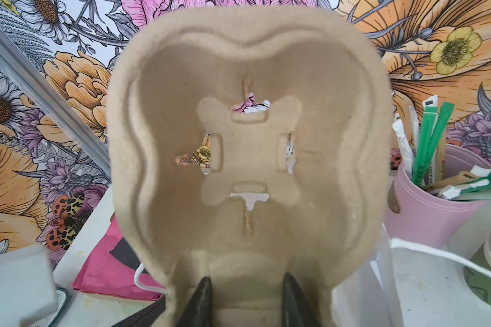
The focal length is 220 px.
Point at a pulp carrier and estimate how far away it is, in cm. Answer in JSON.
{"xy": [245, 55], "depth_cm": 8.4}
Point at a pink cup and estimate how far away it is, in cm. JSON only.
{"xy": [432, 223], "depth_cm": 32.5}
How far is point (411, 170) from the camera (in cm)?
33.0
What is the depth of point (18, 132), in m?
0.53
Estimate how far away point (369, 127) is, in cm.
8.1
